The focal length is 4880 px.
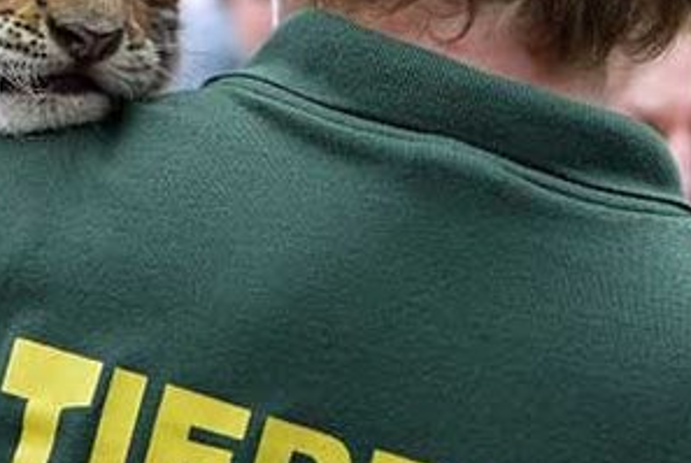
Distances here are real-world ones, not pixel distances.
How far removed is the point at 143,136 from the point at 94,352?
10.6 inches

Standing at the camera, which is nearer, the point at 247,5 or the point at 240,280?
the point at 240,280

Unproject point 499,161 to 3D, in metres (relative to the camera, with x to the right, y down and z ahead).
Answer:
(0.13, -0.06, 4.14)

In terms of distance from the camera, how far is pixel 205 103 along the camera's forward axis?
424 cm

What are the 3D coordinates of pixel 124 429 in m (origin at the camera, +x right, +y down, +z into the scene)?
(-0.18, 0.16, 4.00)

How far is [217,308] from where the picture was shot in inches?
159

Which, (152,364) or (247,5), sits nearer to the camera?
(152,364)

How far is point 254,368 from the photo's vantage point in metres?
4.00

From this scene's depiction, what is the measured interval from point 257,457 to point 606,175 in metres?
0.42

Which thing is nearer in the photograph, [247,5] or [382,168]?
[382,168]

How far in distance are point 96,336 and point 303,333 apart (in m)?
0.17

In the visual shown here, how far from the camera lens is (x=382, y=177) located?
4119mm

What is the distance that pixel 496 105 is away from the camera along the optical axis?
414cm

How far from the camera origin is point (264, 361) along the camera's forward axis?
13.1 ft

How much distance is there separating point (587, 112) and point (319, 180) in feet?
0.78

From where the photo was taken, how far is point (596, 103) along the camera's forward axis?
14.4 ft

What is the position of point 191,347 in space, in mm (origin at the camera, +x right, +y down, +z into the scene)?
(-126, 96, 4007)

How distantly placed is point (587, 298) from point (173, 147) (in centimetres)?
40

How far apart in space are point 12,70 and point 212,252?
0.47 metres

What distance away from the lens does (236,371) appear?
399 centimetres

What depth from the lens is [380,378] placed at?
4.00 metres
